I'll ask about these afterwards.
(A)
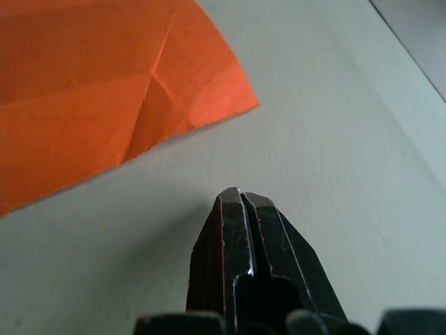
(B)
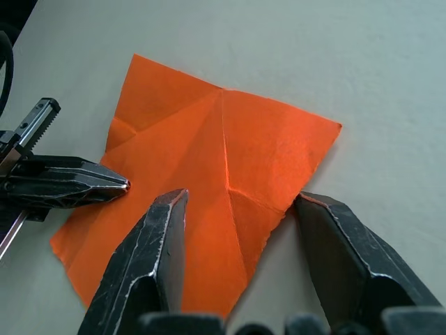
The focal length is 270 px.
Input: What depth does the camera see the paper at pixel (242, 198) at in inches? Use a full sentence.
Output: Judging by eye, the paper at pixel (242, 198) is 4.2 in from the camera.
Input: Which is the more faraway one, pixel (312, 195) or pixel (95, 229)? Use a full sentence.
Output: Of the pair pixel (312, 195) and pixel (95, 229), the one farther out is pixel (95, 229).
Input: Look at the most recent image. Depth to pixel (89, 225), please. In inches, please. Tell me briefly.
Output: Looking through the camera, pixel (89, 225) is about 7.0 in away.
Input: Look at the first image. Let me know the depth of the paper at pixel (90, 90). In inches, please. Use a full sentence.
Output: The distance from the camera to the paper at pixel (90, 90) is 4.0 in.
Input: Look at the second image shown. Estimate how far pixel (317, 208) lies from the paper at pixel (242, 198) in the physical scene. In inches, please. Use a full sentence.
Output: The straight-line distance between the paper at pixel (242, 198) and pixel (317, 208) is 1.3 in.
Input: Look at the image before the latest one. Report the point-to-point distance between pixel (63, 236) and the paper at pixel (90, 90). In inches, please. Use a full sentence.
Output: The straight-line distance between pixel (63, 236) and the paper at pixel (90, 90) is 2.1 in.
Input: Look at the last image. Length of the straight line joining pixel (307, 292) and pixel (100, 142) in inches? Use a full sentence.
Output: Taking depth into account, pixel (307, 292) and pixel (100, 142) are 7.1 in apart.
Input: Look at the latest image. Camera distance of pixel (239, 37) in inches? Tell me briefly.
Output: The photo places pixel (239, 37) at a depth of 6.0 in.
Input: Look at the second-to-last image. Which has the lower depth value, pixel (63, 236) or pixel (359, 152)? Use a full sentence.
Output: Looking at pixel (63, 236) and pixel (359, 152), the camera sits closer to pixel (63, 236).
